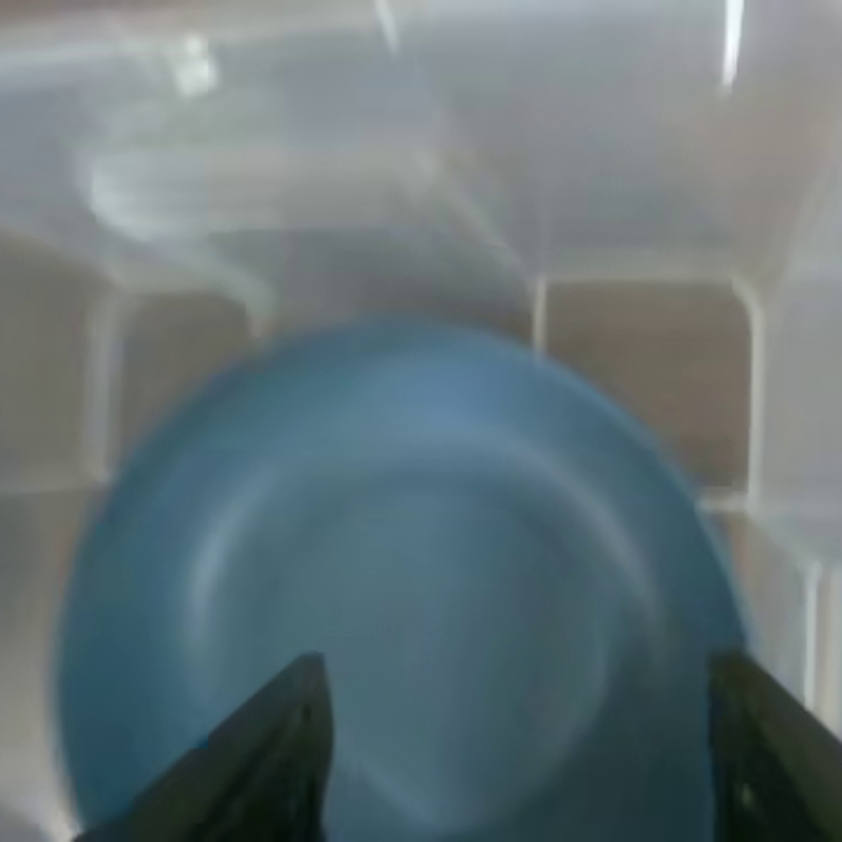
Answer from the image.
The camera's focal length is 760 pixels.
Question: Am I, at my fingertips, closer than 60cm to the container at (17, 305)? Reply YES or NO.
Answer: YES.

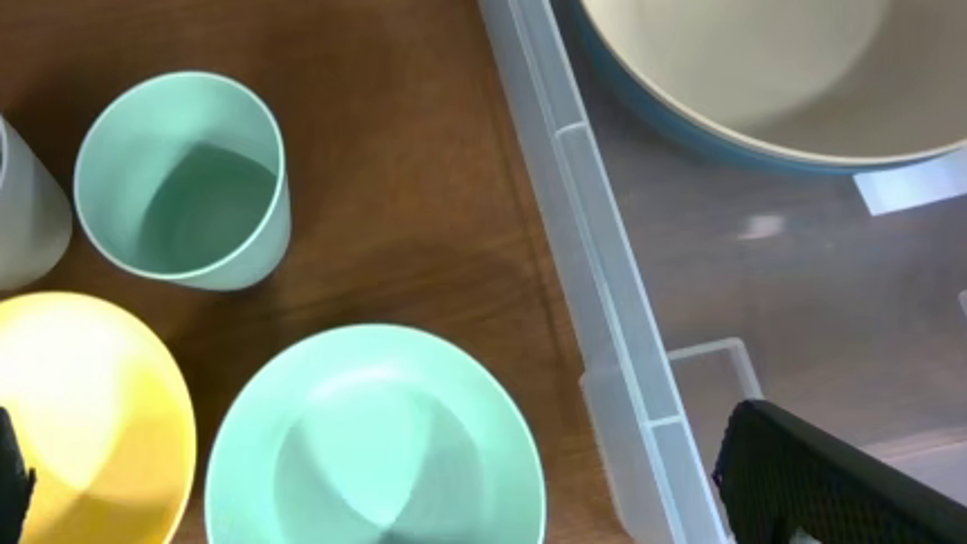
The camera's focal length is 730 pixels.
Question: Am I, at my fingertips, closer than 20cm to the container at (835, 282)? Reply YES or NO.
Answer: NO.

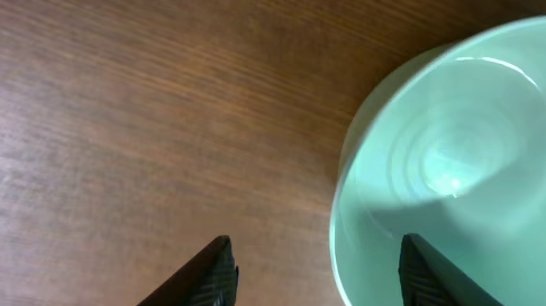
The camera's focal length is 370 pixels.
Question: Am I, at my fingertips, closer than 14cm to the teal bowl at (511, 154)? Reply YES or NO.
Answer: YES.

